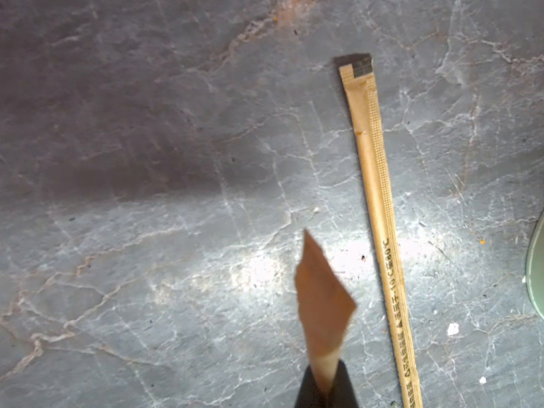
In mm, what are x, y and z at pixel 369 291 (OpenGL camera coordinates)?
(46, -38, -159)

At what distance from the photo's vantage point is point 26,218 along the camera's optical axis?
0.447 feet

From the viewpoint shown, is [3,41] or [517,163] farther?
[517,163]

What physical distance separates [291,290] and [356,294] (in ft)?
0.100

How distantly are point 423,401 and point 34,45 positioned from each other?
225 millimetres

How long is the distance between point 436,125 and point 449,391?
0.461ft

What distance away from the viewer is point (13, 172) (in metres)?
0.131

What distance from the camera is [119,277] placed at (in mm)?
146

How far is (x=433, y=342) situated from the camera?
0.571 feet

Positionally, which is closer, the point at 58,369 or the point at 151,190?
the point at 151,190

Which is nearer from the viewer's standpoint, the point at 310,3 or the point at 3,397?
the point at 310,3

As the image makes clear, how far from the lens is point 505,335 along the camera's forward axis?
0.178 meters

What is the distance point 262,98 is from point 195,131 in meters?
0.026

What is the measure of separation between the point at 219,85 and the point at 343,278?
0.302ft

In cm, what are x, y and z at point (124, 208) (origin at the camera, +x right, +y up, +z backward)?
(-5.2, -0.1, -13.7)

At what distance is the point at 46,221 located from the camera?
137 mm

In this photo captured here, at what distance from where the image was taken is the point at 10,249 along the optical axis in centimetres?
13.9

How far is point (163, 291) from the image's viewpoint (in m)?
0.150

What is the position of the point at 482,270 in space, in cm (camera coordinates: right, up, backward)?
(10.5, -3.1, -16.2)

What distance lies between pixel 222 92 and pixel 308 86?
31 mm

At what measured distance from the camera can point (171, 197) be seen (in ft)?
0.452
